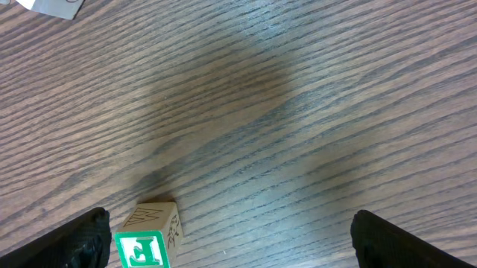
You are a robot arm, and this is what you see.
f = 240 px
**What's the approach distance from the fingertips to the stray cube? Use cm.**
3.0

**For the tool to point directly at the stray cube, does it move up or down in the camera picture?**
down

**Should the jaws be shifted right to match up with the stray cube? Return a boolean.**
False

